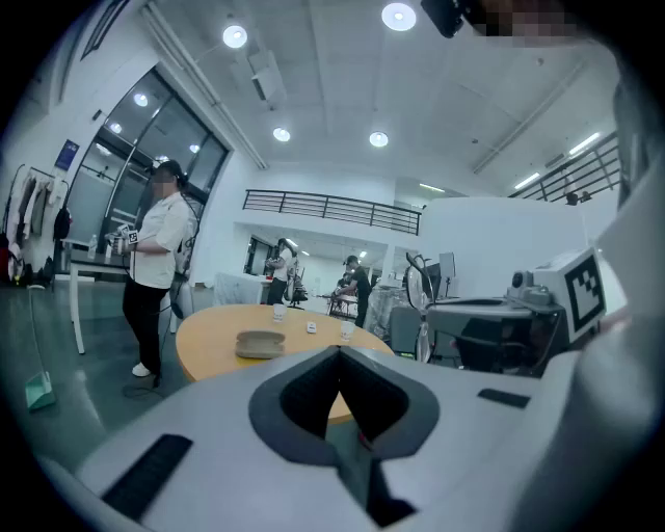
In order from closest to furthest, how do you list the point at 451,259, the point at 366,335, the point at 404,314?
the point at 366,335
the point at 404,314
the point at 451,259

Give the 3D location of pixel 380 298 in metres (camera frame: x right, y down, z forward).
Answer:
(0.465, 0.318, 1.541)

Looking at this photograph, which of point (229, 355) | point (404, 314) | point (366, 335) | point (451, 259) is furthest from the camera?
point (451, 259)

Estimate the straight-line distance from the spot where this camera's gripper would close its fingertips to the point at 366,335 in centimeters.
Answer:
86.8

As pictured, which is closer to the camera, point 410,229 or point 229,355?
point 229,355

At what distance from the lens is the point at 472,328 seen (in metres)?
0.109

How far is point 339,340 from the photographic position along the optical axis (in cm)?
74.2

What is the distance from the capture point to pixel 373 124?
301.0 centimetres

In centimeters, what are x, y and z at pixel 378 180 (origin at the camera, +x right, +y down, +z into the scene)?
(137.4, -273.8, 447.3)

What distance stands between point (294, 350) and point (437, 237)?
3.899m

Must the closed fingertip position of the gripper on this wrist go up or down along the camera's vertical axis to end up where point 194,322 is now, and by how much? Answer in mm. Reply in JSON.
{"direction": "down", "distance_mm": 173}

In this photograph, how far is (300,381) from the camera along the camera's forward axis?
0.066m

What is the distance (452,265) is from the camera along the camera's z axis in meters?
2.193

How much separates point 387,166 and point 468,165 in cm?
246.7

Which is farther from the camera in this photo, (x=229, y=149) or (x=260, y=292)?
(x=229, y=149)

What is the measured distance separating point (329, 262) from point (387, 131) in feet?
14.186

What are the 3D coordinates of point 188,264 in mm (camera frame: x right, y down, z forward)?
(-3987, -80, 3379)

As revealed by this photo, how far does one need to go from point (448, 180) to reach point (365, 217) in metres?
3.065

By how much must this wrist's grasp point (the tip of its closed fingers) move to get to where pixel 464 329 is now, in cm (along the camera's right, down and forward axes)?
(11.1, 0.4, 0.4)

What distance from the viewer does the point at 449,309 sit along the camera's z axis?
128 mm

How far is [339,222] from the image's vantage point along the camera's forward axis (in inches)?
173.24

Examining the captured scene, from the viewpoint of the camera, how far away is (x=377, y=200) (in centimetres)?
441.7

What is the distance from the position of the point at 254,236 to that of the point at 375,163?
4866 millimetres

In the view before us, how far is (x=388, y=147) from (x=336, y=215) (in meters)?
2.439

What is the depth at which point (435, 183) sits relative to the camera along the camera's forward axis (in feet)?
14.001

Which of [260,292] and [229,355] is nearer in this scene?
[229,355]

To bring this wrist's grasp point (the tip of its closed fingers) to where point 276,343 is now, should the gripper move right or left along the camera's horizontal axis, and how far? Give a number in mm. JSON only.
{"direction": "left", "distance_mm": 219}
